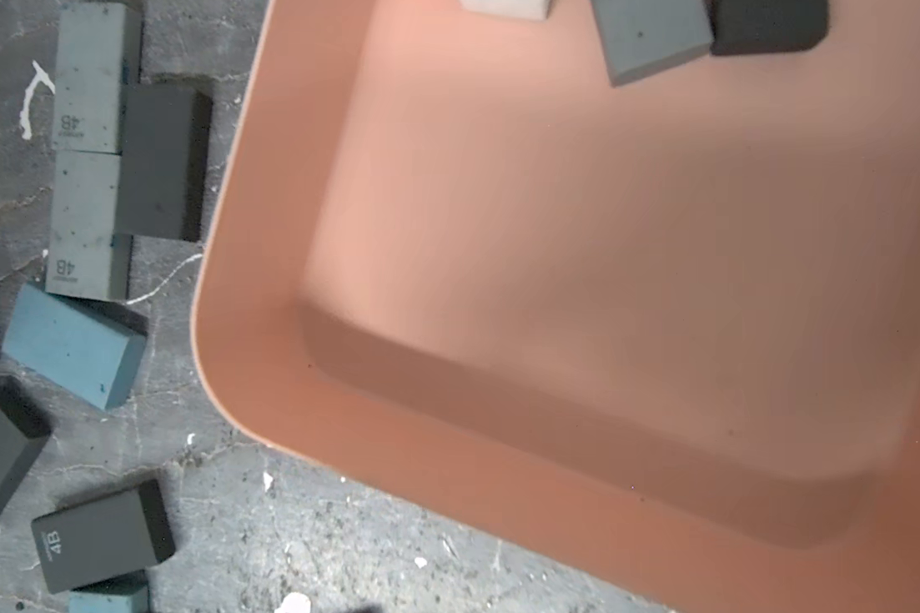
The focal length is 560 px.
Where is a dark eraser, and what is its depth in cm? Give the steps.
Position in the image: (100, 540)
Endpoints: (38, 556), (167, 518)
Size in pixels = √((167 − 38)² + (556 − 518)²) = 134 px
True size ≈ 4.7 cm
Distance = focal length × true size / size in pixels = 560 × 4.7 / 134 = 19.6 cm
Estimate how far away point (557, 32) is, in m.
0.16
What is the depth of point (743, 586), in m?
0.13
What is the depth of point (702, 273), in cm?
15.5
